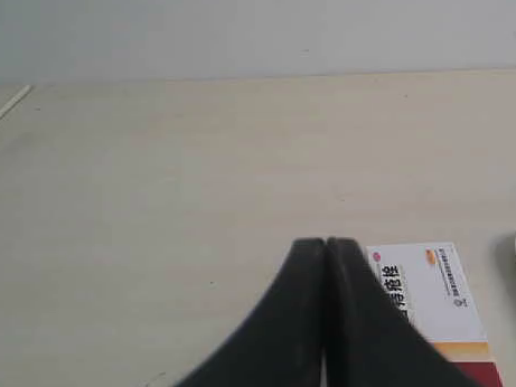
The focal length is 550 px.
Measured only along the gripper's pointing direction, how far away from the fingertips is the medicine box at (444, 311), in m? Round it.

0.16m

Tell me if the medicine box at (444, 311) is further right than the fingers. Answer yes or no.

yes

